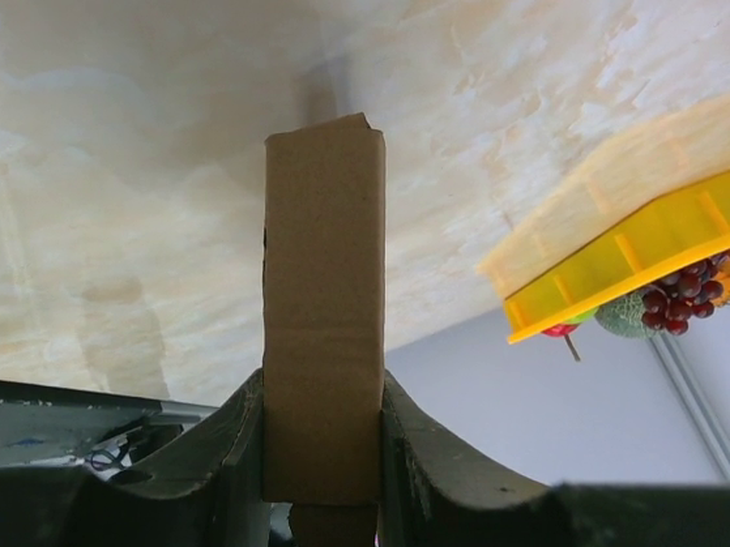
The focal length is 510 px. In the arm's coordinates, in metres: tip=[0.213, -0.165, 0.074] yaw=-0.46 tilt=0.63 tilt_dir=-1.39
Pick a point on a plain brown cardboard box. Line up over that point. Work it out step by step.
Plain brown cardboard box: pixel (325, 169)
Where the gripper would land: (241, 194)
Gap right in the image ≈ 0.018 m
Gap up in the image ≈ 0.045 m
Image right, in the arm's axes = (cos(yaw), sin(yaw)) = (cos(-0.46), sin(-0.46)) = (0.896, -0.444)
Image up, in the arm's axes = (-sin(yaw), cos(yaw)) = (0.444, 0.896)
Move = gap right × image right + gap up × image up = 0.018 × (0.896, -0.444) + 0.045 × (0.444, 0.896) = (0.036, 0.032) m
Goal = tip + move = (0.213, -0.165) + (0.036, 0.032) = (0.249, -0.133) m
Length of the move = √(0.036² + 0.032²) = 0.048 m
Lined up already (within 0.02 m)? 0.048 ≥ 0.02, so no
